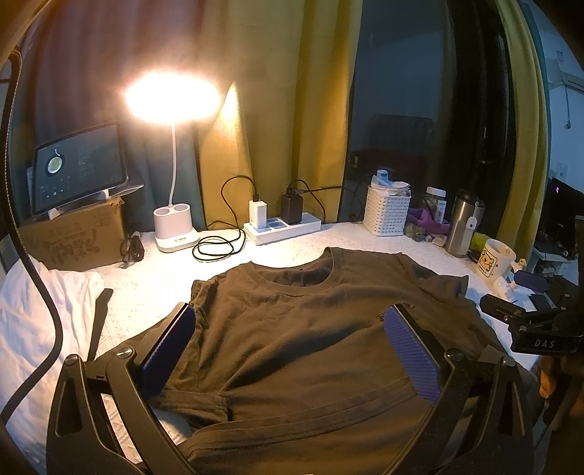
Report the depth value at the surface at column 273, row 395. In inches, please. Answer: 8.0in
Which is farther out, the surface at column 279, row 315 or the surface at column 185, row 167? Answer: The surface at column 185, row 167
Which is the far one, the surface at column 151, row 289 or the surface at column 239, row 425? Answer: The surface at column 151, row 289
